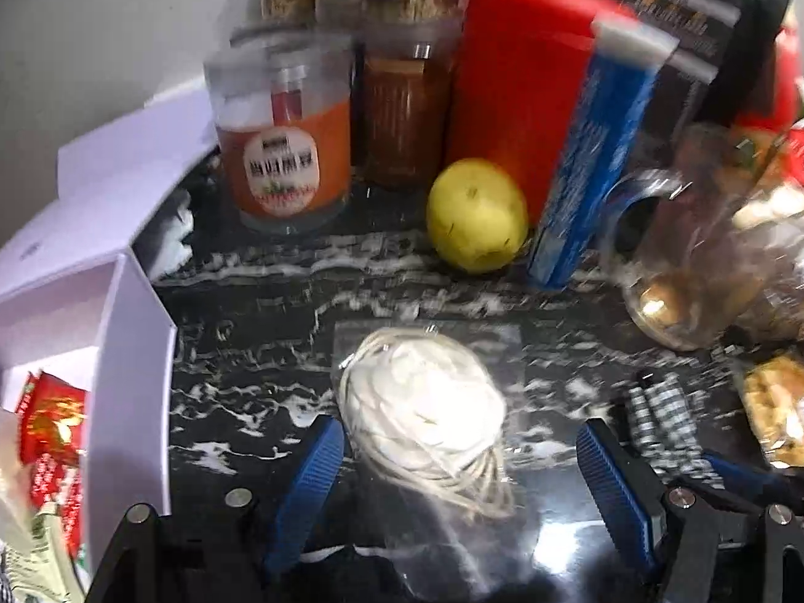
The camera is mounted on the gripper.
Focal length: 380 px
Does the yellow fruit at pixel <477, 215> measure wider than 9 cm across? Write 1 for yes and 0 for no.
0

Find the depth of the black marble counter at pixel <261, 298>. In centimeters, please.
Around 18.2 cm.

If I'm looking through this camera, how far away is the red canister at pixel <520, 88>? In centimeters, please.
Somewhere near 16.4 cm.

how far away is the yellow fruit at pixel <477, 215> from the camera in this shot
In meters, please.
Approximately 0.174 m.

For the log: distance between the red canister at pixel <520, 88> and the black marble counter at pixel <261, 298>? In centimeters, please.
It comes to 17.3 cm.

